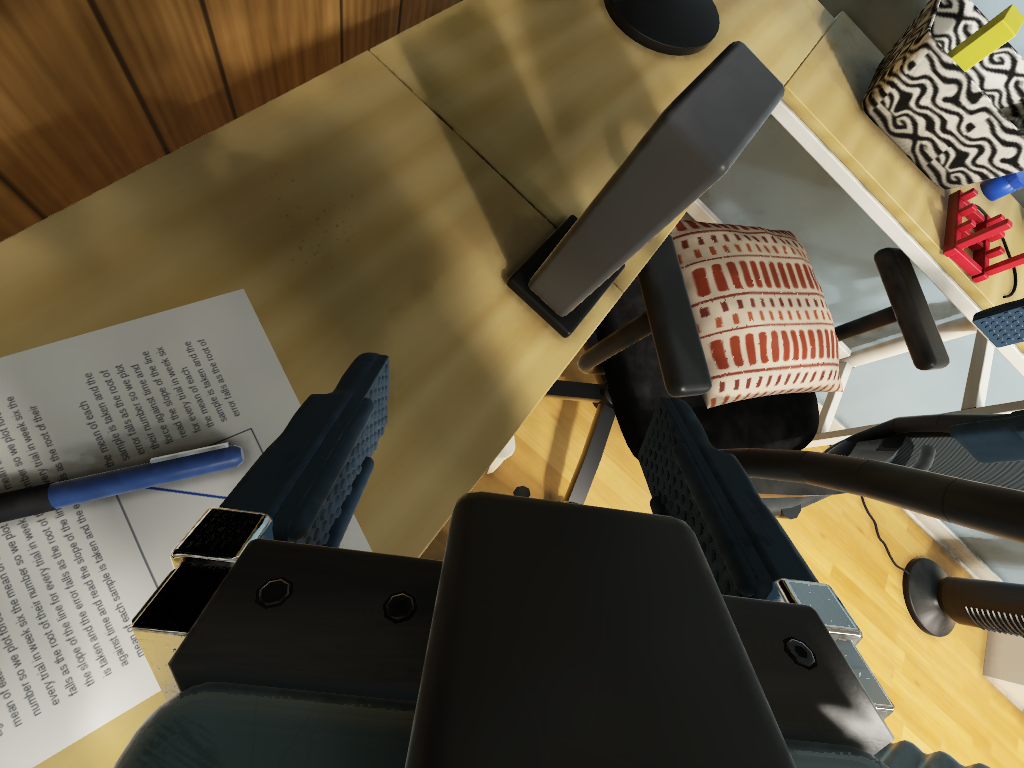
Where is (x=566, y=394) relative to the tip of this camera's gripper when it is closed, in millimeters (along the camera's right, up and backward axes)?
(132, -17, -917)

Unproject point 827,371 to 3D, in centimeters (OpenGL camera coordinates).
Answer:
(52.9, 2.1, -73.0)

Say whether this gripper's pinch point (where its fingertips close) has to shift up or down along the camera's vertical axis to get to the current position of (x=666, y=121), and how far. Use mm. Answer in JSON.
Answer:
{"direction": "up", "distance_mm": 140}

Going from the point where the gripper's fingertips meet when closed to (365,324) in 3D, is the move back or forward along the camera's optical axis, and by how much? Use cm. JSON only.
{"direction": "forward", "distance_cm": 18.1}

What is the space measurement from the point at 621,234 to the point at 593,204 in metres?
0.026

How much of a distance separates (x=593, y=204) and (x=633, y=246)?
0.037 metres

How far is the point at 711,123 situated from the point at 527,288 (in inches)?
7.54

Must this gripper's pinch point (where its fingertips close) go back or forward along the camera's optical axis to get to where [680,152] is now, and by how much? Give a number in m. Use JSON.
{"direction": "forward", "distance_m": 0.065}

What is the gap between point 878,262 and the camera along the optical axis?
751 millimetres

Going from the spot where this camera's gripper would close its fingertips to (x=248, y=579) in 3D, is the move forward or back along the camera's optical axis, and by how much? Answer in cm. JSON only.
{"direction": "back", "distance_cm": 9.5}

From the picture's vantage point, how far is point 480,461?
34.1cm

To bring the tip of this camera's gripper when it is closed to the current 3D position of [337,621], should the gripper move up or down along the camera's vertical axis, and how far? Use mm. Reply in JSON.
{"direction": "down", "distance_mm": 24}

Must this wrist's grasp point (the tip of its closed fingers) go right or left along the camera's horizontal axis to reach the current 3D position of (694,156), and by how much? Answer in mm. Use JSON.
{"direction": "right", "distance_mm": 89}

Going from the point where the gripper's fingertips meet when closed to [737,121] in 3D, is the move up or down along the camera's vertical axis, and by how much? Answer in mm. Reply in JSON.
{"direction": "up", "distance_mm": 147}

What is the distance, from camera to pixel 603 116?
49.5 centimetres

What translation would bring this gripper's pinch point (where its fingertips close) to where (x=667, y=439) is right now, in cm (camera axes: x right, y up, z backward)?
(4.7, -0.9, 1.7)

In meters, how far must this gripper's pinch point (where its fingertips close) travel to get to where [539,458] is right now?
1.020

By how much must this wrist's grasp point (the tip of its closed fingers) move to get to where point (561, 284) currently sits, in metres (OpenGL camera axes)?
(0.037, 0.089, -0.194)

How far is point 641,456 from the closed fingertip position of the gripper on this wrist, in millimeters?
48

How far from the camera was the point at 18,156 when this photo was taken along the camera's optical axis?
0.338 meters
